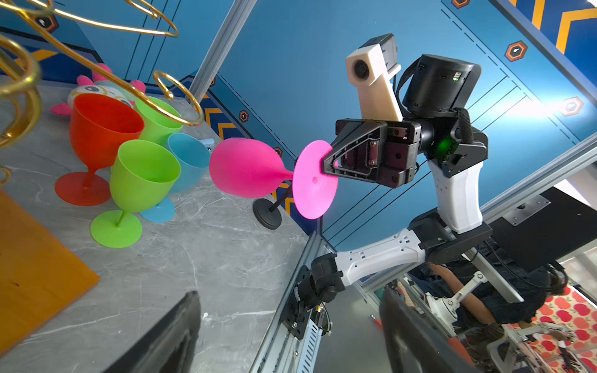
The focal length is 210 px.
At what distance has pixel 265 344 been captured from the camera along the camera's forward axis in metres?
0.433

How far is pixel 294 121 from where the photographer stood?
0.792m

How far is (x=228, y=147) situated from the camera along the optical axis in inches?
11.23

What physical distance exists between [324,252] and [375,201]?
0.860 ft

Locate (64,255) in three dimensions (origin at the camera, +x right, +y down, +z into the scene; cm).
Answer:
(-31.8, 9.6, 29.4)

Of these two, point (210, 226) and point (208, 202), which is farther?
point (208, 202)

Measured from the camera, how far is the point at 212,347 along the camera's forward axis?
36.5 centimetres

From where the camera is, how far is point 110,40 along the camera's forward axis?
53.6cm

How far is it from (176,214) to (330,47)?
2.168 feet

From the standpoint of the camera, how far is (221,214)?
0.574 meters

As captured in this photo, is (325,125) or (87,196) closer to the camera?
(87,196)

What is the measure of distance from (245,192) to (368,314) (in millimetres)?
729

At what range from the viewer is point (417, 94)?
0.873ft

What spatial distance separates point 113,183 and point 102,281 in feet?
0.481

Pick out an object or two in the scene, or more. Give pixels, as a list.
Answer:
- pink wine glass (245,167)

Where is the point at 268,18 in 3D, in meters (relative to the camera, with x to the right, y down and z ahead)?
(-0.079, -0.537, 0.734)

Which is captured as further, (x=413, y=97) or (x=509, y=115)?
(x=509, y=115)

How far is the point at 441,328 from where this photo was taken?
3.611 ft
